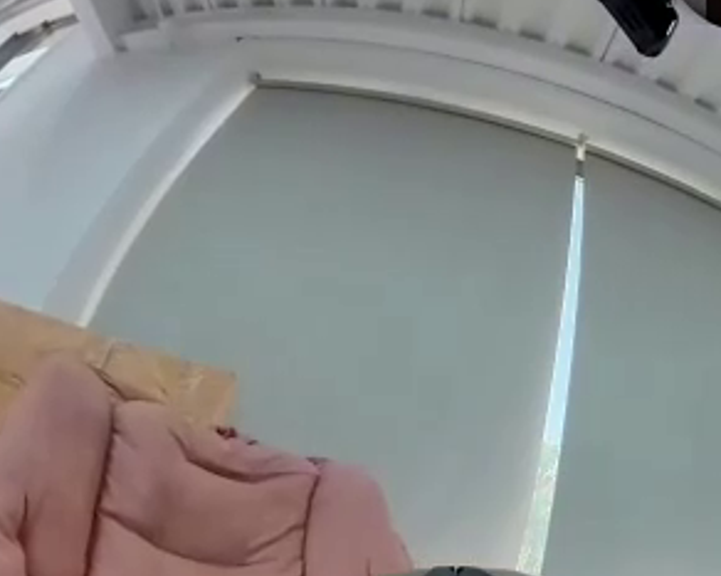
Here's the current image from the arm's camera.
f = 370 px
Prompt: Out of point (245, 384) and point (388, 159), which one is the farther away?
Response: point (388, 159)

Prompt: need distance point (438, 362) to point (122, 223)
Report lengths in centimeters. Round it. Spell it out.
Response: one hundred thirty-seven centimetres

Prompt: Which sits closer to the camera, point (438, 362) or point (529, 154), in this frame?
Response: point (438, 362)

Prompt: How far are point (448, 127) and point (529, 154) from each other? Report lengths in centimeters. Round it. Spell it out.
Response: forty centimetres

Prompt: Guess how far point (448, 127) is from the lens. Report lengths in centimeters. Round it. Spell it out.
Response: one hundred seventy-four centimetres

